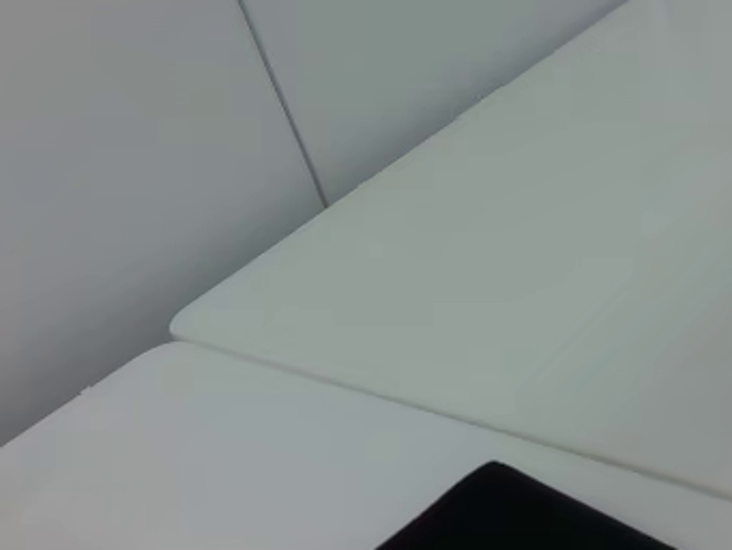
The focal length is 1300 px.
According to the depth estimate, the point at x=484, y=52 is 1.041 m from the camera.
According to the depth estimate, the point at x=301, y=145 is 0.972 m from the camera.
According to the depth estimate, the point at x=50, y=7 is 0.848 m from the camera.
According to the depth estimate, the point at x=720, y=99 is 0.850 m from the camera.
